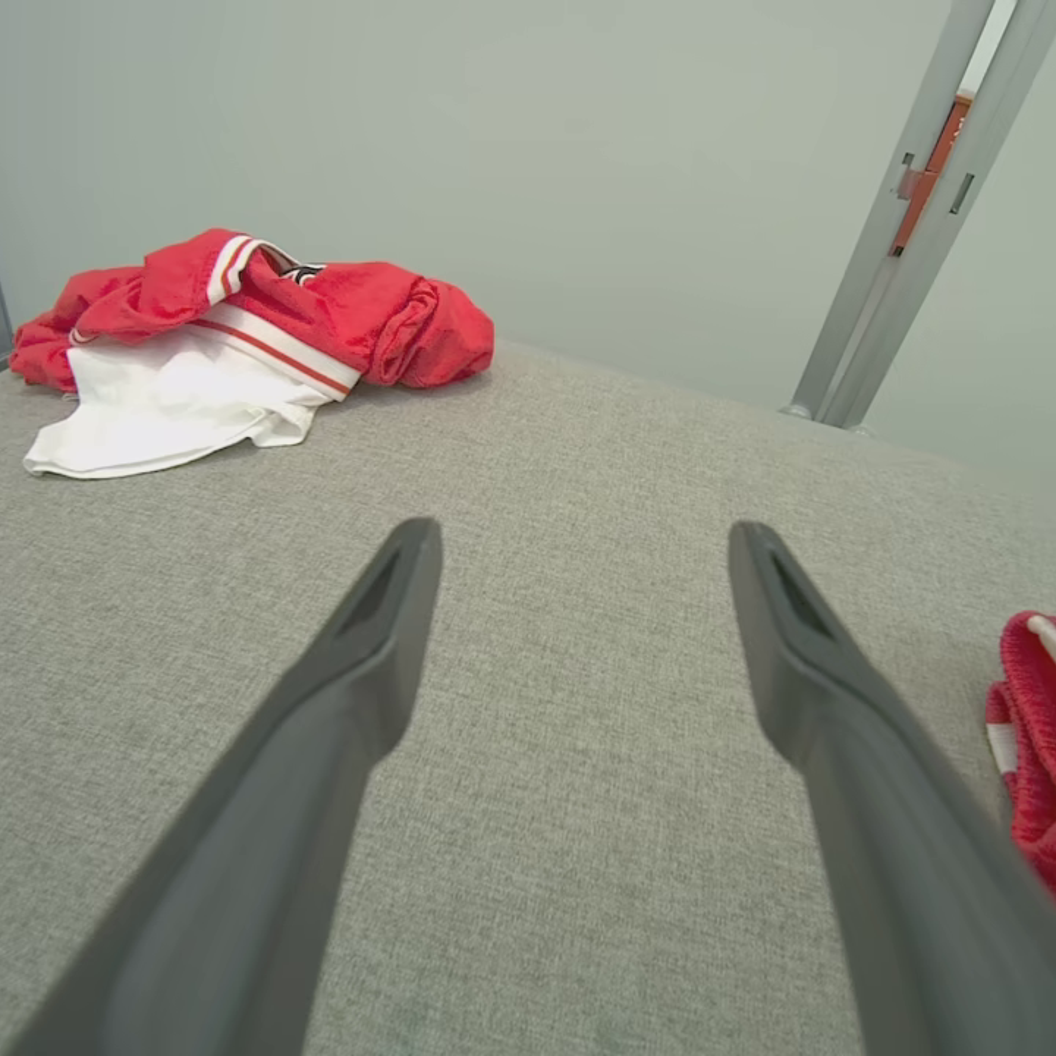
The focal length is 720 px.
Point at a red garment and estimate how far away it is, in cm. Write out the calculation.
Position in the image: (338, 320)
Edges: (53, 307), (490, 321)
Apparent size = sqrt((490 - 53)^2 + (321 - 307)^2) = 437 px
True size: about 21.9 cm
Depth = focal length * true size / apparent size = 720 * 21.9 / 437 = 36.1 cm
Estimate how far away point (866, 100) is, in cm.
61.5
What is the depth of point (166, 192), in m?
0.774
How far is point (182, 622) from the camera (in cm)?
23.9
